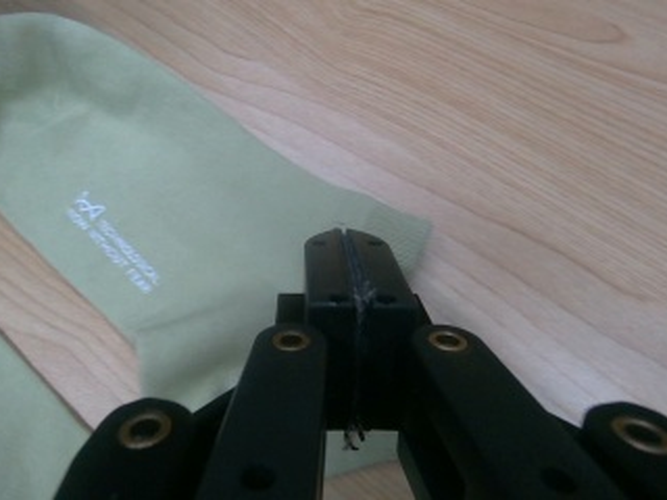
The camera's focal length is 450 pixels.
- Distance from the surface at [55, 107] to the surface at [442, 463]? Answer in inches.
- Around 7.1 inches
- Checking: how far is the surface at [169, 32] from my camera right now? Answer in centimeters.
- Around 18.0 centimeters
